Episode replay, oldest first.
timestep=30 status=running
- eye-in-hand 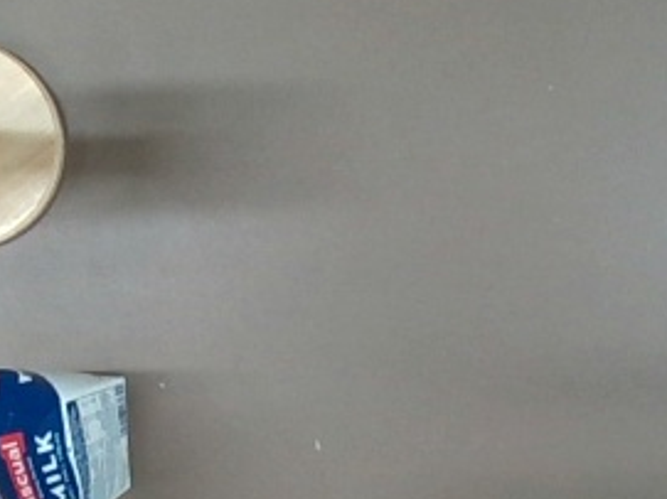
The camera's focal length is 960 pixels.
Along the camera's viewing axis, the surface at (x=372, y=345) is 23 in out.
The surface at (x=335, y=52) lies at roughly 23 in from the camera.
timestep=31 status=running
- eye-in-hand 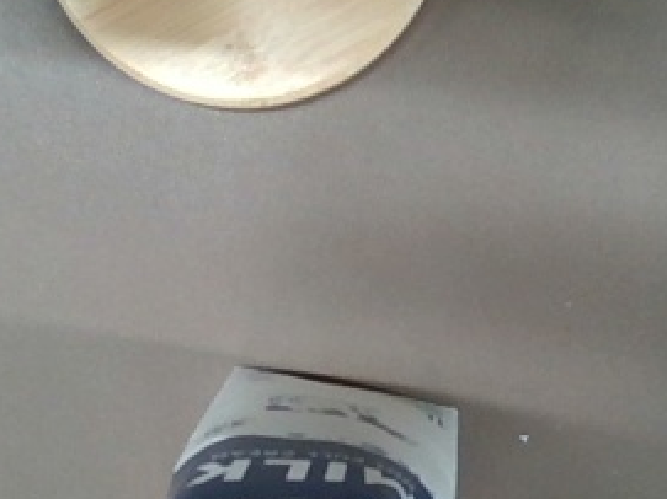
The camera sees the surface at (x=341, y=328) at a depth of 12 in.
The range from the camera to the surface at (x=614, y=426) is 12 in.
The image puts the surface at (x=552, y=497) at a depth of 12 in.
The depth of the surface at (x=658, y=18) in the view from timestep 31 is 11 in.
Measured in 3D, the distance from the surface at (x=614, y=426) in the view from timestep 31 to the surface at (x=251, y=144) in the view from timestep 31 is 6 in.
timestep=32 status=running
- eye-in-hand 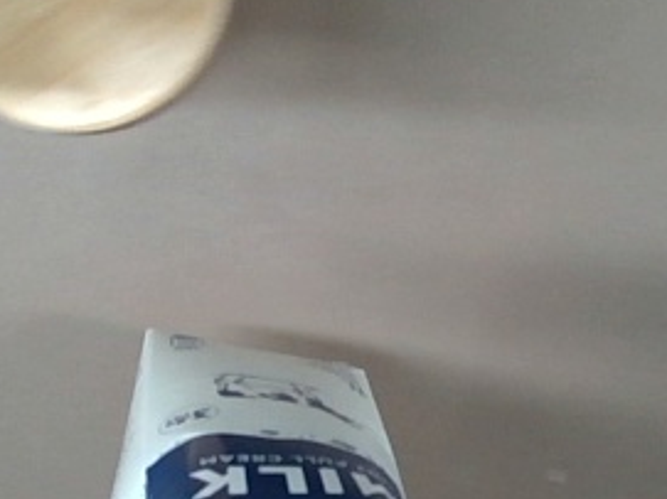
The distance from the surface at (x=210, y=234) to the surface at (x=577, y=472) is 7 in.
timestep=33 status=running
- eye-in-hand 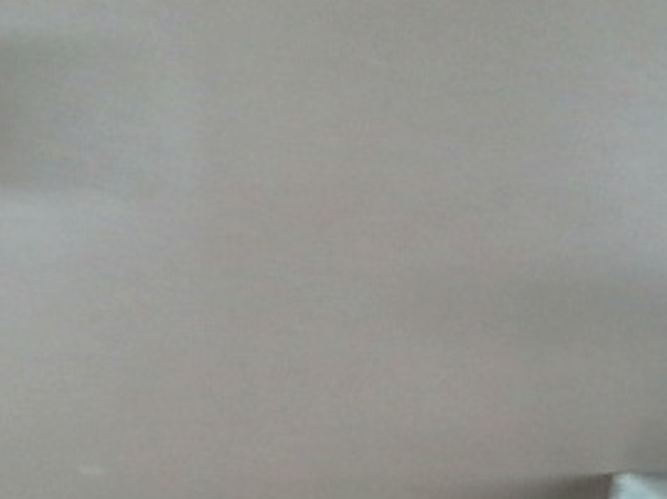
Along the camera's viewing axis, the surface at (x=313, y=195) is 20 in out.
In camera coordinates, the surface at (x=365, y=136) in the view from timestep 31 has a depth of 12 in.
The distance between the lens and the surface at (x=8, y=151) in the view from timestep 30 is 23 in.
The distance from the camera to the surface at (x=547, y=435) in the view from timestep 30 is 23 in.
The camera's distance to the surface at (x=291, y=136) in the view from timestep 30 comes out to 23 in.
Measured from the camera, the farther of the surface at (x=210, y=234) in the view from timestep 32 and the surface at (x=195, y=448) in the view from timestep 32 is the surface at (x=210, y=234) in the view from timestep 32.
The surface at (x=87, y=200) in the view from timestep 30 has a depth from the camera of 23 in.
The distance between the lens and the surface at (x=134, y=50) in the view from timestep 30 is 23 in.
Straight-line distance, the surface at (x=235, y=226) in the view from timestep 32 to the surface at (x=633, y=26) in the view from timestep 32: 7 in.
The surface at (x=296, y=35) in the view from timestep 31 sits 11 in from the camera.
